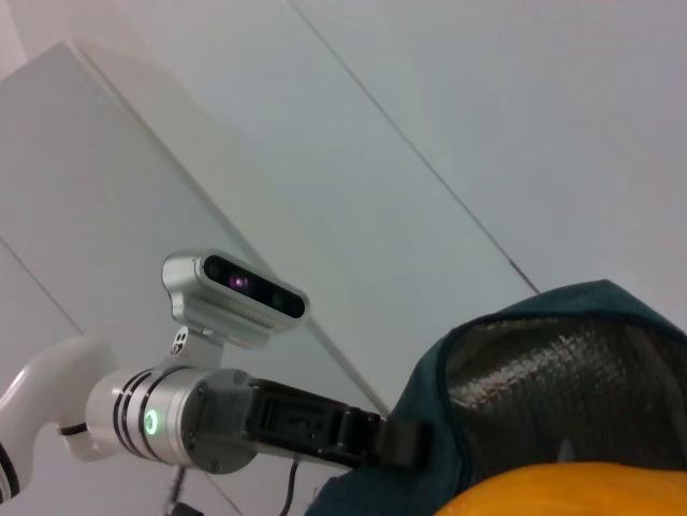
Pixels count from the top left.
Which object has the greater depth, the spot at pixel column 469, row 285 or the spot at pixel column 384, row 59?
the spot at pixel column 469, row 285
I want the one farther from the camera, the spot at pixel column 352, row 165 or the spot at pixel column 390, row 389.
the spot at pixel column 390, row 389
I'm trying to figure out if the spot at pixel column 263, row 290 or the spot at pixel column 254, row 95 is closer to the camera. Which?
the spot at pixel column 263, row 290
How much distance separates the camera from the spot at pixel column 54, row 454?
121.6 cm
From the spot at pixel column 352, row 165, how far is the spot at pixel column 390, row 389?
56.4 cm
